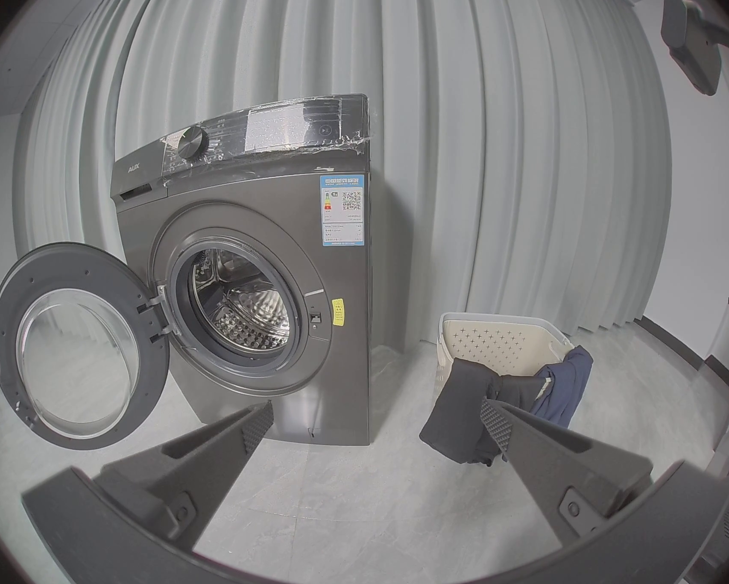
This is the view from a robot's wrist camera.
which is nearer, the steel drum at (240,302) or the spot at (260,121)
spot at (260,121)

Who's closer to the camera, the spot at (237,183) or the spot at (381,245)?
spot at (237,183)

Which one is less deep in the scene, the spot at (299,107) or the spot at (459,451)?
spot at (299,107)

From this vantage point, how far off is the spot at (336,494), in centimetres? Digits only.
46.1

camera to the spot at (431,390) distance pls
Report lengths in centimetres. Digits only.
80.1

Say how far the steel drum at (240,302) is from the spot at (459,451). Report lengths in centimetres. Digits only.
81.3

